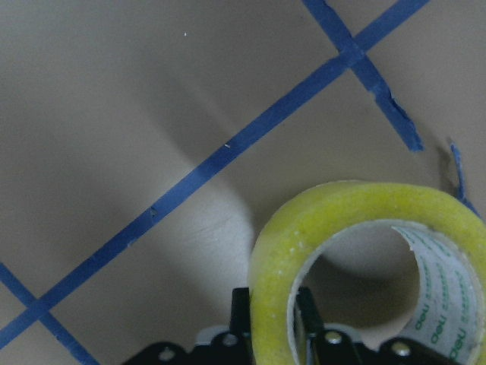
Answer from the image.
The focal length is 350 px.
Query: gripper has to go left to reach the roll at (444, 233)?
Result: No
